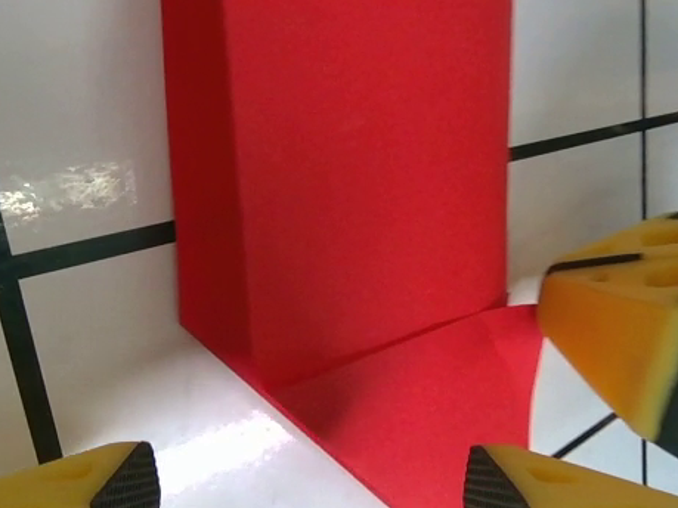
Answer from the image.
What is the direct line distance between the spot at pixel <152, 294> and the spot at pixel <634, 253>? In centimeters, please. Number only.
11.4
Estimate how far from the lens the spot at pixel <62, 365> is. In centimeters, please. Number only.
9.6
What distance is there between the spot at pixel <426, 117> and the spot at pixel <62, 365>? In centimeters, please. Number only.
9.1
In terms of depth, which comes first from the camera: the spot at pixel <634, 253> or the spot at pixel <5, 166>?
spot at pixel <5, 166>
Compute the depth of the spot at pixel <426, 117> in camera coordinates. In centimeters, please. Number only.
13.3
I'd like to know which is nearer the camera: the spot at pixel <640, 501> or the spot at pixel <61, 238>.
spot at pixel <640, 501>
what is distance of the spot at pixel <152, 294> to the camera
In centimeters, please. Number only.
10.4
